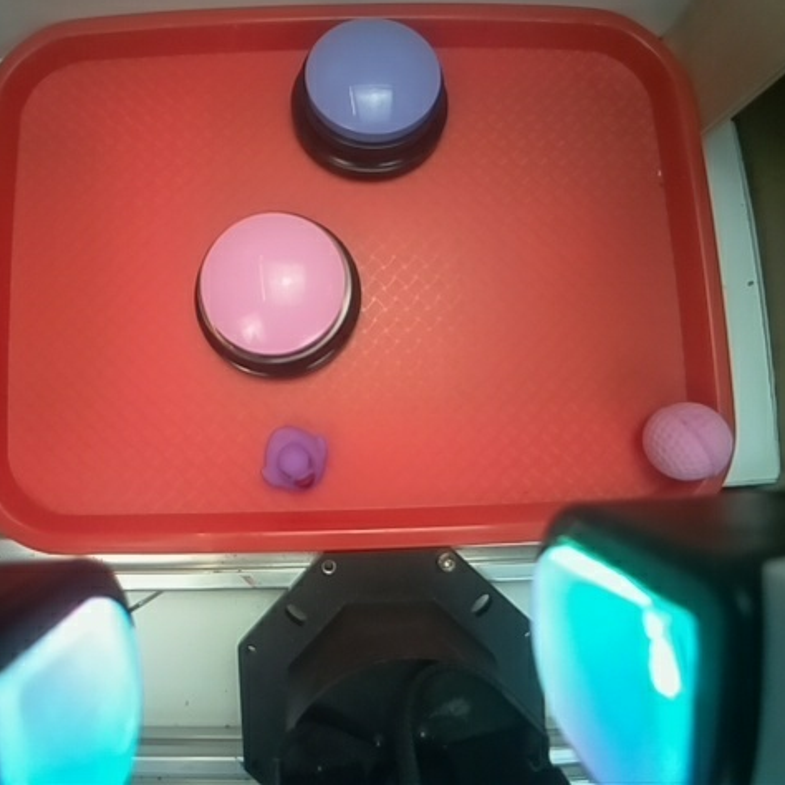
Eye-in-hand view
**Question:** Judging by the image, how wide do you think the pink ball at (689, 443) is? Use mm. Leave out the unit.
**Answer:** 45

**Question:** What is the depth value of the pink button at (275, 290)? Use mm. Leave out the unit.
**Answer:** 266

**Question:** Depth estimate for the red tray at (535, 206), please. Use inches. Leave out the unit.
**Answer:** 13

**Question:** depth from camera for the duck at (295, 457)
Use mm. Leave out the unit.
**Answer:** 271

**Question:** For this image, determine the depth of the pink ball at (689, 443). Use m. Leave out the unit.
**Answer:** 0.28

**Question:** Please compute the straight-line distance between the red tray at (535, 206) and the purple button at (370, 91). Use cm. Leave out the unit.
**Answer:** 12

